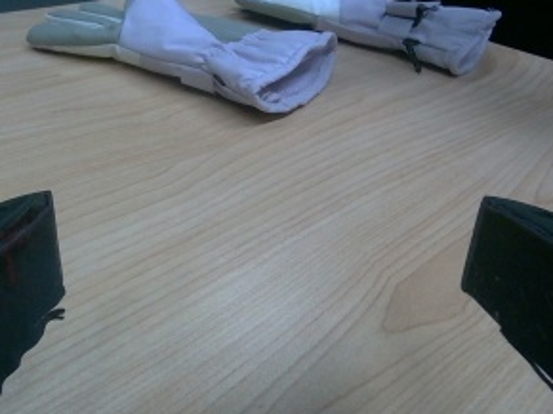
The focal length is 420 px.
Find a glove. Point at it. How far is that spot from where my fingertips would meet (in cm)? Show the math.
Where the fingertips would meet: pixel (258, 222), depth ≈ 11.4 cm
Glove: pixel (441, 33), depth ≈ 33.4 cm
Forward = object depth - fingertip depth = 33.4 - 11.4 = 22.0 cm
Right of the fingertips ≈ 16.8 cm
Down from the fingertips ≈ -13.9 cm
Total distance = sqrt(forward^2 + right^2 + down^2) = sqrt(22.0^2 + 16.8^2 + (-13.9)^2) = 31.0 cm
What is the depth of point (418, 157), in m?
0.242
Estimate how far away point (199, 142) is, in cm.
24.6
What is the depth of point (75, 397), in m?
0.125
